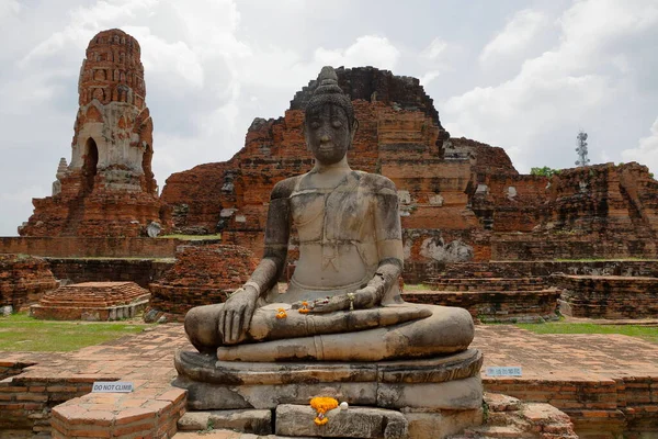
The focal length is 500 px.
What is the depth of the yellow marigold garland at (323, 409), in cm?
328.3
